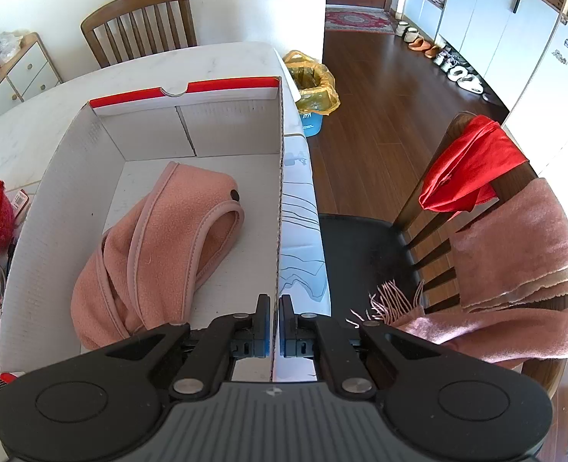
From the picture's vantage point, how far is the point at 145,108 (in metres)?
0.275

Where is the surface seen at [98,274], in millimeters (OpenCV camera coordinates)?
(-173, 38, 220)

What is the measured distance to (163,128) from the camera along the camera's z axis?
305mm

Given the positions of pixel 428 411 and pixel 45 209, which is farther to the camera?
pixel 45 209

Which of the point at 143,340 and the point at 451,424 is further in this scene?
the point at 143,340

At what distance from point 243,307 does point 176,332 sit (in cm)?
17.6

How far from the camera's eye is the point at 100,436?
0.036m

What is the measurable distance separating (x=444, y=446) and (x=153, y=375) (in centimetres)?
6.9

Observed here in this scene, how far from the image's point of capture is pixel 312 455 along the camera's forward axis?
0.127 feet

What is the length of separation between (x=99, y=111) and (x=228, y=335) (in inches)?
11.83

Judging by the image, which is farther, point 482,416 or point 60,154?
point 60,154

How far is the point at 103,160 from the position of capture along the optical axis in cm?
29.1

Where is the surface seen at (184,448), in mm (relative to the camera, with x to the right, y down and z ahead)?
(-19, 40, 38)

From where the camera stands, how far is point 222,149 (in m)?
0.338

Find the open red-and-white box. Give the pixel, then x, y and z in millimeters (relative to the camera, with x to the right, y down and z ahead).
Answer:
(184,138), at (-122, -115, 322)

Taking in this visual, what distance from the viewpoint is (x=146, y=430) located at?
0.133ft

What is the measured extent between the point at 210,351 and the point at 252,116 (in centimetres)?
27.4

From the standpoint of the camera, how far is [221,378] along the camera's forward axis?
0.211 ft
